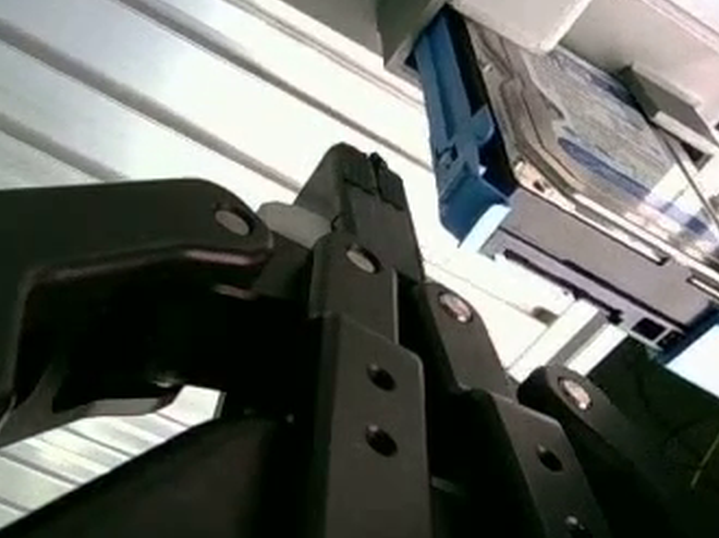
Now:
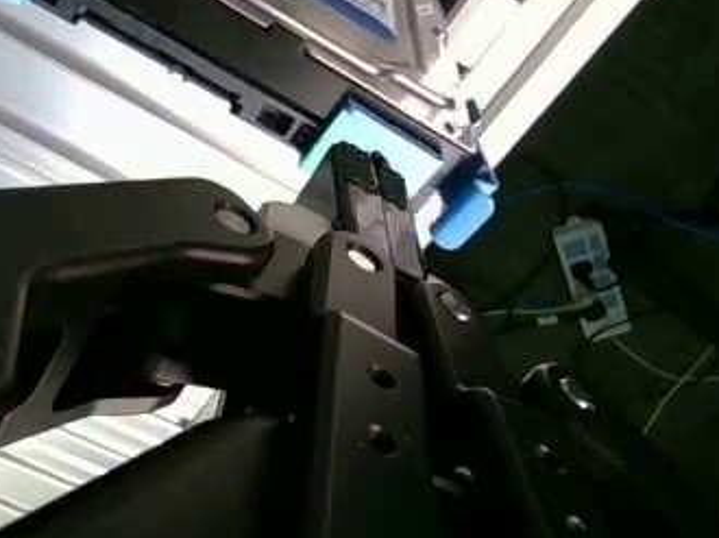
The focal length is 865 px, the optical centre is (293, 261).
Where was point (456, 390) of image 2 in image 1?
on the gripper
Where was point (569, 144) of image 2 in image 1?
hidden
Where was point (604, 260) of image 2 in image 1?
hidden
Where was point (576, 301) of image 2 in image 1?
hidden
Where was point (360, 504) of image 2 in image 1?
on the gripper
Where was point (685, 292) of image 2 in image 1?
out of view
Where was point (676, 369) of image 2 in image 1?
out of view
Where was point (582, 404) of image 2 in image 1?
on the gripper
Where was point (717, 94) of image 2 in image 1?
out of view
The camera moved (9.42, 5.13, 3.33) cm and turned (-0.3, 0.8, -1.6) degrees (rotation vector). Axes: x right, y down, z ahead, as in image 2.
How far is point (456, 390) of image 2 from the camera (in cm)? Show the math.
Match in image 1: it moves with the camera, so can't triangulate
Depth ≈ 10.7 cm
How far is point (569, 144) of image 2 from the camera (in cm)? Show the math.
Match in image 1: hidden, so can't triangulate
Depth ≈ 127.4 cm
